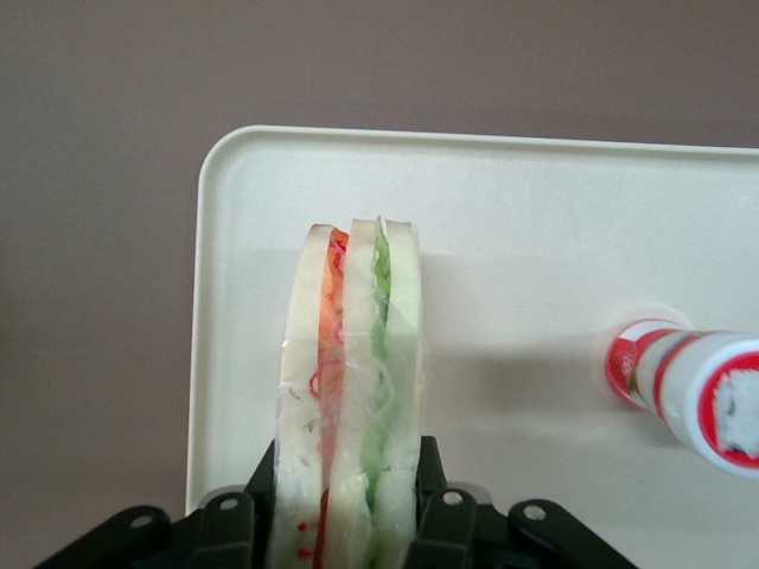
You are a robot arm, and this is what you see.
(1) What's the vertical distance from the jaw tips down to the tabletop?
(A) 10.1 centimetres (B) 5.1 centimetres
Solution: (A) 10.1 centimetres
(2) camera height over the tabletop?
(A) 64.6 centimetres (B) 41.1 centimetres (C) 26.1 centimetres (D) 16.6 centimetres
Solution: (C) 26.1 centimetres
